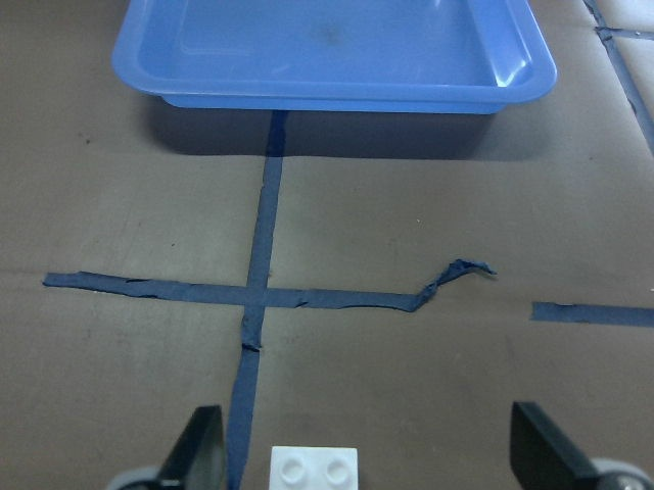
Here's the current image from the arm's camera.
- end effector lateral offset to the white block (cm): left by 2
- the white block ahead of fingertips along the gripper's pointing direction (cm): 1
